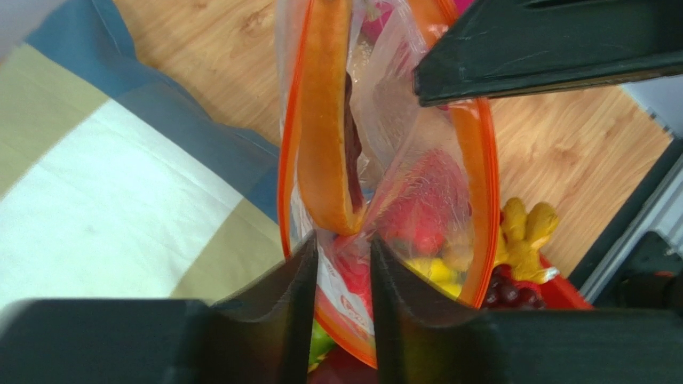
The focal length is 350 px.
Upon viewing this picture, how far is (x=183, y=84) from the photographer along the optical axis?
17.31 inches

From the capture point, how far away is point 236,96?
448 mm

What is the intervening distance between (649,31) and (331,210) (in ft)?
0.368

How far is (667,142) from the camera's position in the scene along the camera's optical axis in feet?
1.757

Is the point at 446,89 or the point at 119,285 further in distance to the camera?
the point at 119,285

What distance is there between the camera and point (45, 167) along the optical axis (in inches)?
10.27

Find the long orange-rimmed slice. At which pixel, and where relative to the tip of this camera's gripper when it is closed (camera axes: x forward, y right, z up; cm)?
[325,120], offset (-2.7, -0.7, 4.5)

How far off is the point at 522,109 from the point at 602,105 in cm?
13.8

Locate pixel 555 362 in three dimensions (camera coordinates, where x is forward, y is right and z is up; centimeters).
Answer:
(3.1, 1.9, -1.5)

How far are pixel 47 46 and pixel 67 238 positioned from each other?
19.3cm

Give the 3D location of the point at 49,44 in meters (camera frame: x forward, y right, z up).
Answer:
(0.317, -0.274, 0.140)

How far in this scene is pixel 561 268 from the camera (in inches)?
18.86

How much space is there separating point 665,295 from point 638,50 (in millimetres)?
463

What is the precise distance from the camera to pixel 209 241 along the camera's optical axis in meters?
0.292

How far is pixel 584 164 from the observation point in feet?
1.669

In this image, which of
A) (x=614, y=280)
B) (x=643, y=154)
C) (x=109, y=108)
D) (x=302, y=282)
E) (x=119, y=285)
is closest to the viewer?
(x=302, y=282)

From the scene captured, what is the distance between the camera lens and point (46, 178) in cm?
25.9

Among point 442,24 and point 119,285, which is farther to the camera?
point 119,285
